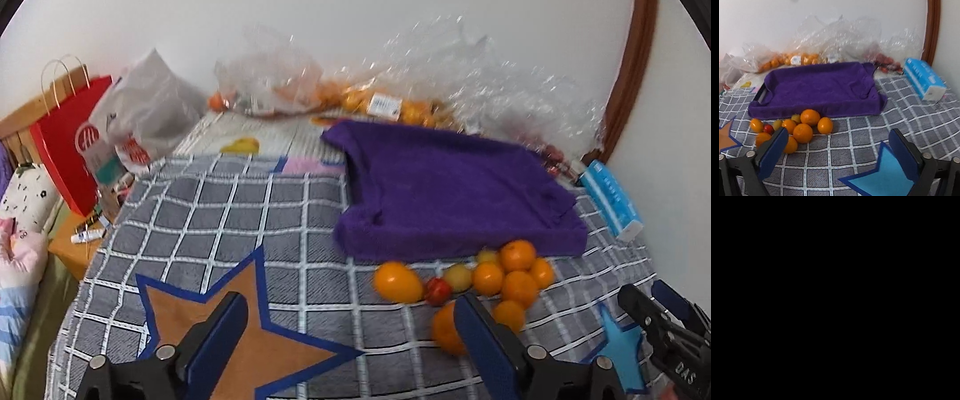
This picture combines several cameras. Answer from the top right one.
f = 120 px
- Estimate how far from the lens the purple towel located at (820, 87) is. Report lengths in cm. No need to be exact. Say it as you would aloud.
- Thirty-six centimetres.
- Estimate how far from the lens the blue star located at (882, 180) is. Report lengths in cm. No need to be exact. Say it as you would aloud.
- Sixteen centimetres.
- Estimate how far from the lens the red fruit located at (768, 128) is. Report lengths in cm. No need to be exact. Say it as you would aloud.
- Twenty-three centimetres.
- Estimate how far from the lens the point at (827, 194) is. Report lengths in cm. No need to be exact. Say it as you would aloud.
- Fifteen centimetres.
- Estimate how far from the lens the point at (864, 106) is. Report lengths in cm. No need to be exact. Say it as you would aloud.
- Twenty-seven centimetres.
- Estimate how far from the lens the blue tissue pack located at (924, 79) is. Report lengths in cm. No need to be exact. Say it as you would aloud.
- Twenty-eight centimetres.
- How far is the point at (764, 169) from me, looking through this camera, in cm? No need to be exact. Say it as you would aloud.
- Six centimetres.
